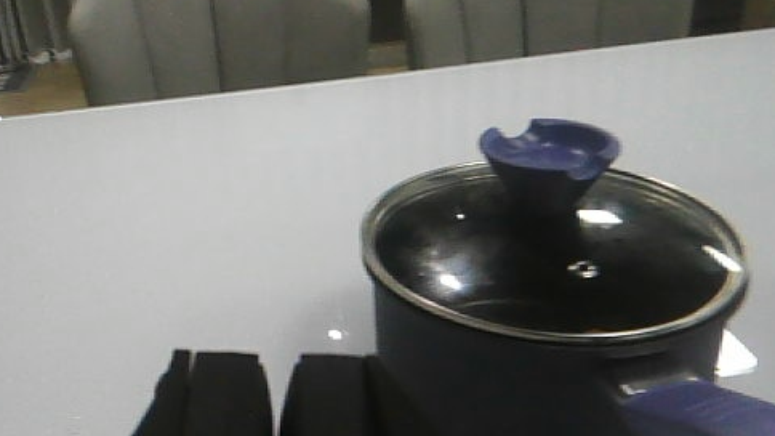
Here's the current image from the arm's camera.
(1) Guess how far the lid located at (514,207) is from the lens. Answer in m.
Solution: 0.363 metres
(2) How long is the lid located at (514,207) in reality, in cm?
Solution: 17.2 centimetres
